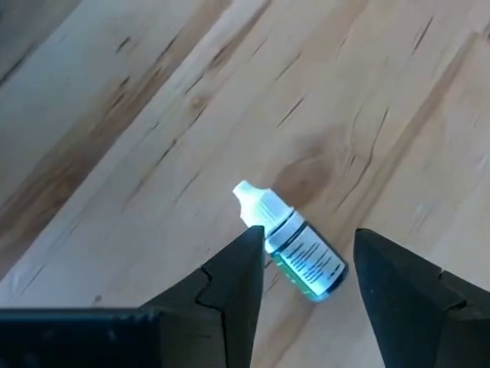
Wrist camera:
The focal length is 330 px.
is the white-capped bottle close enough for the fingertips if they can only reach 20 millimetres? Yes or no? yes
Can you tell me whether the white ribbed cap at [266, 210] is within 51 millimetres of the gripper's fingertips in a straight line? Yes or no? yes
